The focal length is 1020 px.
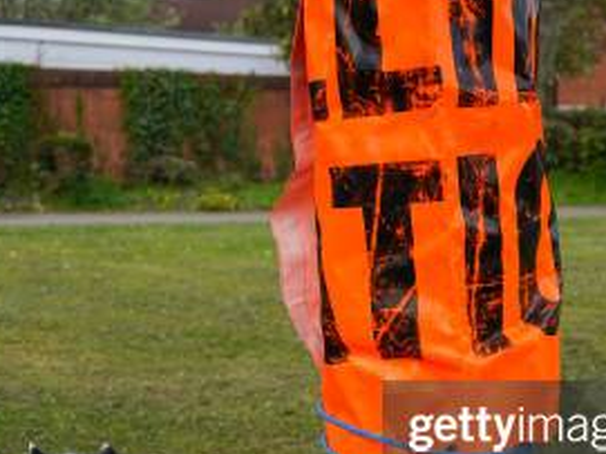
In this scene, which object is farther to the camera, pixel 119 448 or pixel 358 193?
pixel 119 448

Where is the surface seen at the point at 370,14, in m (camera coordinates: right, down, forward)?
(0.16, -0.49, 2.44)

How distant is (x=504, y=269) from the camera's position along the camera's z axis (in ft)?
7.99

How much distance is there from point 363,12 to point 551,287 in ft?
2.65

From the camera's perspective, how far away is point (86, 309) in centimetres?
969

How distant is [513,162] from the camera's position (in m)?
2.45

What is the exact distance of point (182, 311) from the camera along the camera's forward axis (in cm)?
968

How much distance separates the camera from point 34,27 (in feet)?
79.8

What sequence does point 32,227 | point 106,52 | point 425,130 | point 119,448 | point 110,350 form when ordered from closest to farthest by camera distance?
point 425,130 → point 119,448 → point 110,350 → point 32,227 → point 106,52

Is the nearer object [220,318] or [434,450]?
[434,450]

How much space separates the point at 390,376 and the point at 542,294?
0.43m

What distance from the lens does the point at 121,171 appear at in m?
22.0

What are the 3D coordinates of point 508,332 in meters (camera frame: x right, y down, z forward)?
(0.49, 0.25, 2.45)

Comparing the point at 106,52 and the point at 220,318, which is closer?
the point at 220,318

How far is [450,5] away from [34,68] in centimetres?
1964

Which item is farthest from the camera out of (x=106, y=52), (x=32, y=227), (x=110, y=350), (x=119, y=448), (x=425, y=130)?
(x=106, y=52)

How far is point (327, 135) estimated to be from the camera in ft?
8.28

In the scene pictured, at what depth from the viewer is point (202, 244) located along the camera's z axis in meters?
14.5

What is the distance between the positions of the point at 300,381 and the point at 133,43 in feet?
66.8

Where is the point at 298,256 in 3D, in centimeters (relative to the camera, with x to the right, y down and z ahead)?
(-1, 8, 285)

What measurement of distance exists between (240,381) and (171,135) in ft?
52.0

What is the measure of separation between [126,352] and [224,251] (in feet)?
19.5

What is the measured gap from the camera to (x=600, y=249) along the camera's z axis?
1452 centimetres
